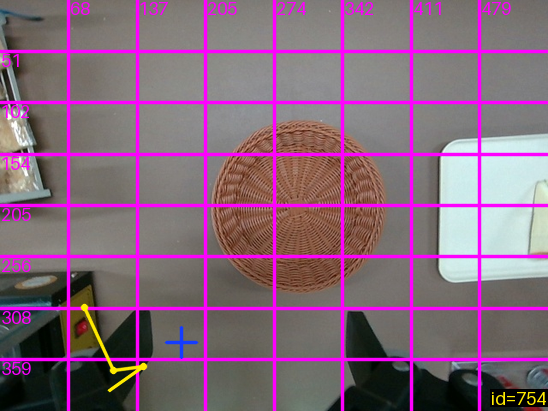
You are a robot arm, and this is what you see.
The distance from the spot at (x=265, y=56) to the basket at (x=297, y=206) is 26.7 centimeters.
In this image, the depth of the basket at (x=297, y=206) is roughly 60.1 centimeters.
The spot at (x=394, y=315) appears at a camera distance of 64.5 centimeters.
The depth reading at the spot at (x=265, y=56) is 57.2 centimeters.
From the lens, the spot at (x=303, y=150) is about 58.1 centimeters away.
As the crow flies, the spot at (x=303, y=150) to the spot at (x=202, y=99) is 19.9 centimeters.
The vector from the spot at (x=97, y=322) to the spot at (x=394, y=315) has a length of 58.0 centimeters.
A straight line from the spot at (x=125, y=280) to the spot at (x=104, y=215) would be 13.0 centimeters long.
